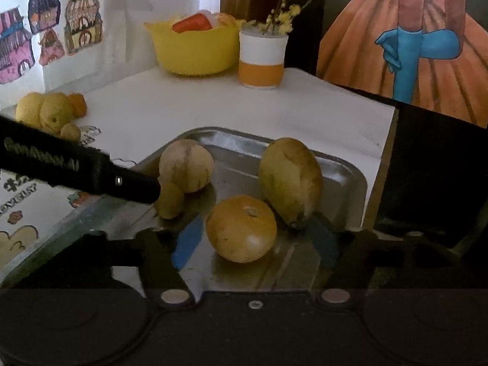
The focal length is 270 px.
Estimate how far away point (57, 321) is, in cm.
3.8
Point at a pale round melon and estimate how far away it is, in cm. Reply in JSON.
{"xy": [186, 165], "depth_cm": 22.1}
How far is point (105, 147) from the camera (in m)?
0.295
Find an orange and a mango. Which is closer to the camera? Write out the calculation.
Orange: at (241, 228), depth ≈ 16.2 cm
Mango: at (291, 183), depth ≈ 19.9 cm
Comparison: 16.2 < 19.9
Closer: orange
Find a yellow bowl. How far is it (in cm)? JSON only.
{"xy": [194, 49], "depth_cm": 44.1}
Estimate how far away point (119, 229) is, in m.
0.197
